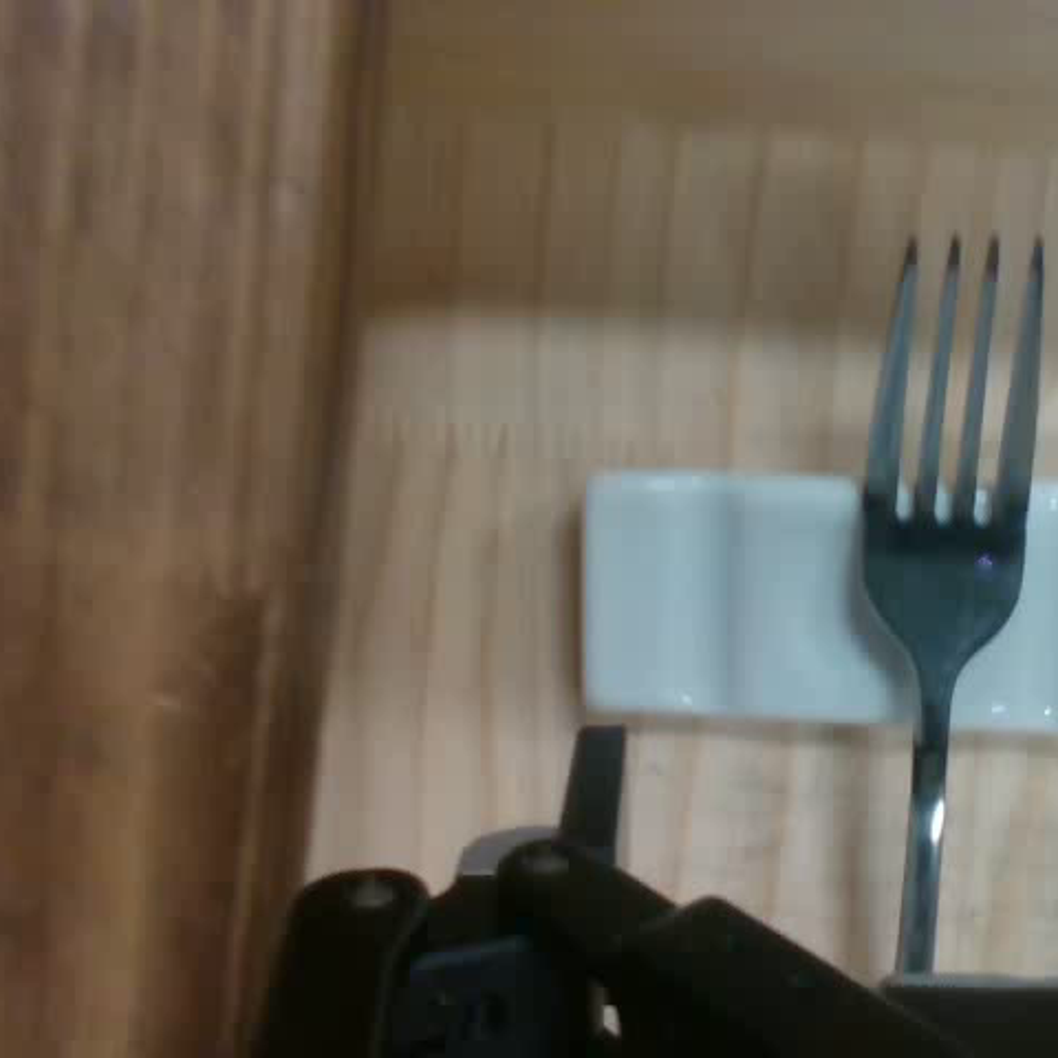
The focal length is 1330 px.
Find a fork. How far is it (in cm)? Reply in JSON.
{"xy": [940, 574], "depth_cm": 23.1}
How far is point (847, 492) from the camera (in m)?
0.238
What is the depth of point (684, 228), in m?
0.255
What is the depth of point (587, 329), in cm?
25.7
